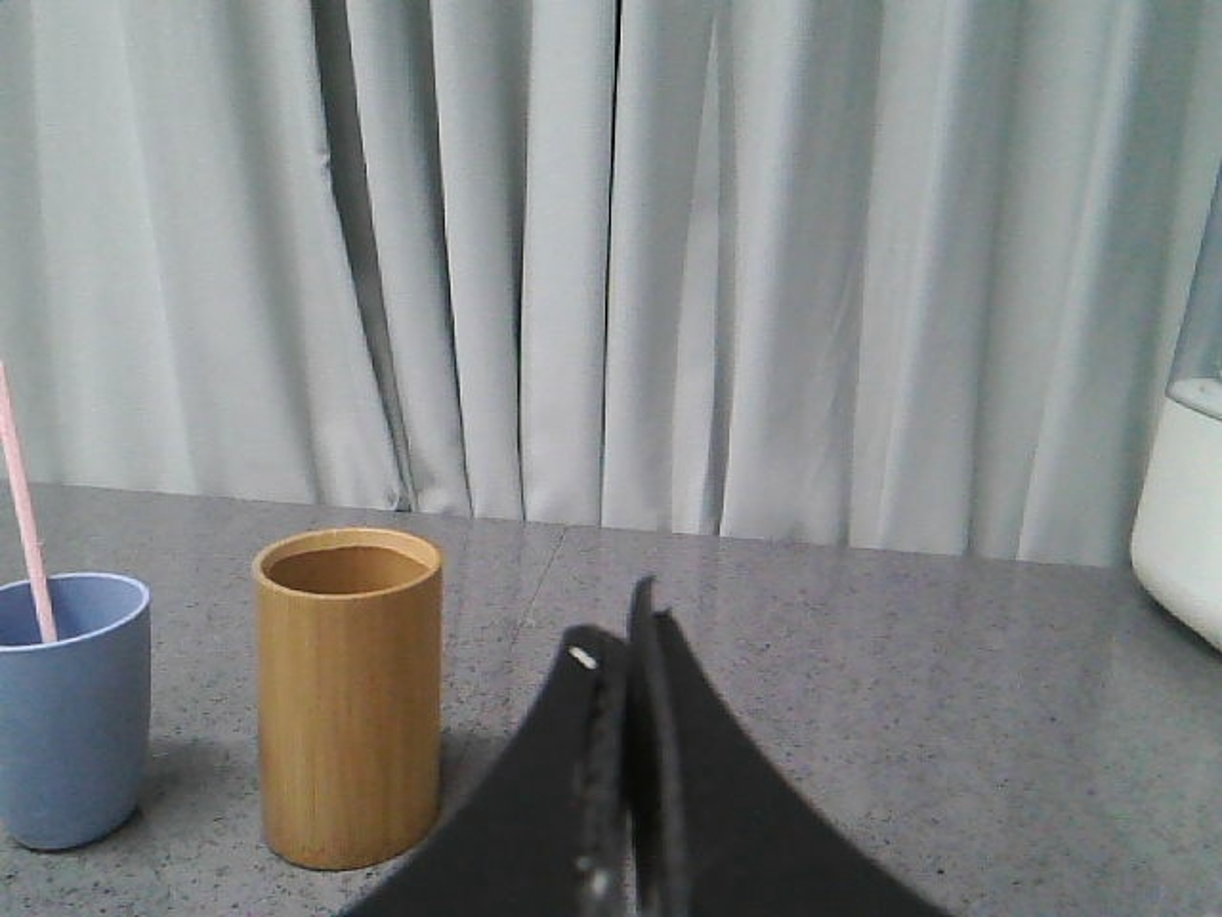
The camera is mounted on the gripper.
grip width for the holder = 0.077 meters.
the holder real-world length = 0.151 meters.
